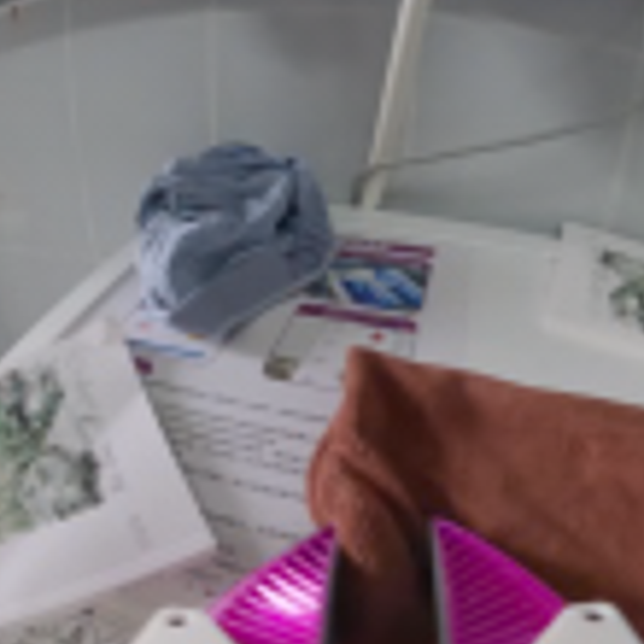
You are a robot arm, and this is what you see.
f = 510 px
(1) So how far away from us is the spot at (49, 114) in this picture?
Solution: I'd say 54.2 centimetres.
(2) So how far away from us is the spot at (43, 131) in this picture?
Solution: I'd say 56.0 centimetres.
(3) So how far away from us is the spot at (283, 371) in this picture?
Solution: I'd say 28.3 centimetres.
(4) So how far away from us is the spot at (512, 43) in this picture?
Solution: I'd say 36.7 centimetres.
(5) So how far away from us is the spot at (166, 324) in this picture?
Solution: I'd say 31.4 centimetres.
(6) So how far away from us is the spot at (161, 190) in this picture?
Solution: I'd say 38.8 centimetres.
